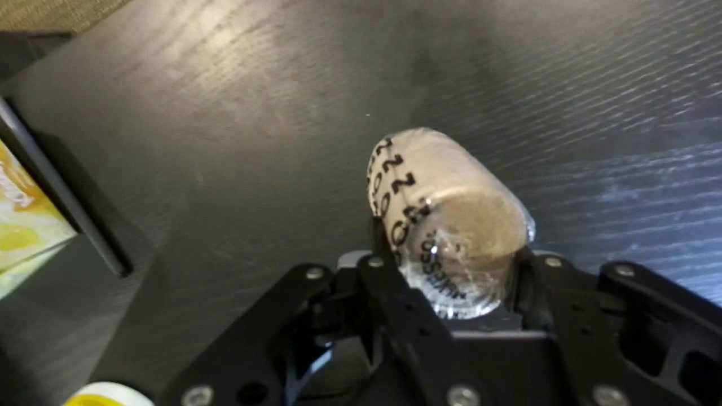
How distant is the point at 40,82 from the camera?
29.3cm

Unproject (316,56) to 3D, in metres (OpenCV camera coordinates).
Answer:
(-0.028, -0.089, 0.246)

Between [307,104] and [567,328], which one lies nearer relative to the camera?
[567,328]

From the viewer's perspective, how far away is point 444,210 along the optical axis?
0.13 metres

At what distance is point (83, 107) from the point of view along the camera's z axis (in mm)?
292

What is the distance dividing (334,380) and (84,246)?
0.23 m

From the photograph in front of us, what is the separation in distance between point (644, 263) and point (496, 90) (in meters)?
0.13

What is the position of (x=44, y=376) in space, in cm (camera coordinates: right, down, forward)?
(-30.1, 16.3, 39.2)

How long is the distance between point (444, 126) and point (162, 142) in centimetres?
19.2

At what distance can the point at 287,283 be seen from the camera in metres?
0.11

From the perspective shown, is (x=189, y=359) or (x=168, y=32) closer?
(x=168, y=32)

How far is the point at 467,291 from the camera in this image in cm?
14.1

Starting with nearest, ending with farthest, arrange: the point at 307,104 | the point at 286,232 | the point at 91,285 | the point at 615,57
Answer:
the point at 615,57 → the point at 307,104 → the point at 286,232 → the point at 91,285

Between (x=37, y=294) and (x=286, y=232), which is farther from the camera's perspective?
(x=37, y=294)

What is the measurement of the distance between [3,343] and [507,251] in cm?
47.6

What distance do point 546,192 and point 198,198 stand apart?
23.0 cm

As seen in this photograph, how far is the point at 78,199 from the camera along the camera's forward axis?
31.8cm

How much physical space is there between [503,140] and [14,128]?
0.34m

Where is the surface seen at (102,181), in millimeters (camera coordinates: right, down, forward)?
(-194, -17, 308)

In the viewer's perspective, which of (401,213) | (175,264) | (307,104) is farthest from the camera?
(175,264)

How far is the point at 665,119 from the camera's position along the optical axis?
21.7 centimetres

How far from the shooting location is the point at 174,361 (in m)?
0.35

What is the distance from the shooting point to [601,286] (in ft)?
0.40
